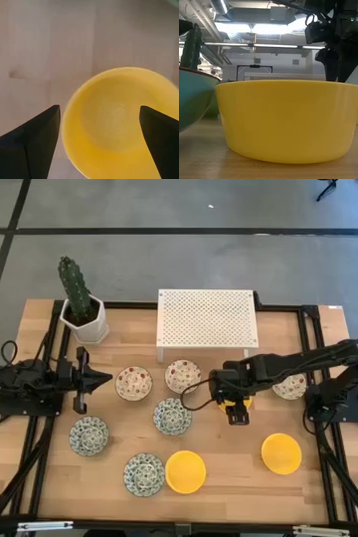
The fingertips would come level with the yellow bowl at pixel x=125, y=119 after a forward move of 67 millimetres.
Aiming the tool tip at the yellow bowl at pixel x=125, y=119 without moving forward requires 36 millimetres right and 41 millimetres down.
